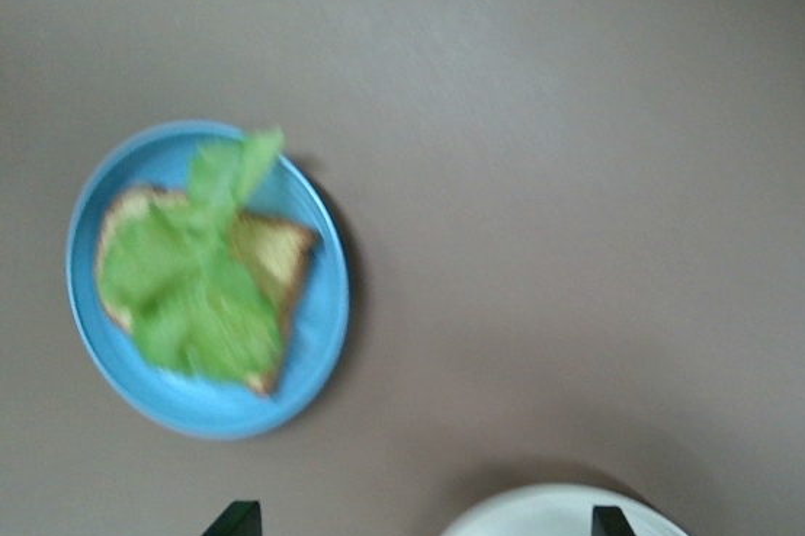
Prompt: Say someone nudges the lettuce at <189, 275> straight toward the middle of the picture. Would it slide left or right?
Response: right

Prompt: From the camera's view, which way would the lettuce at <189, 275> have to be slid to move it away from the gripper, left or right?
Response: left

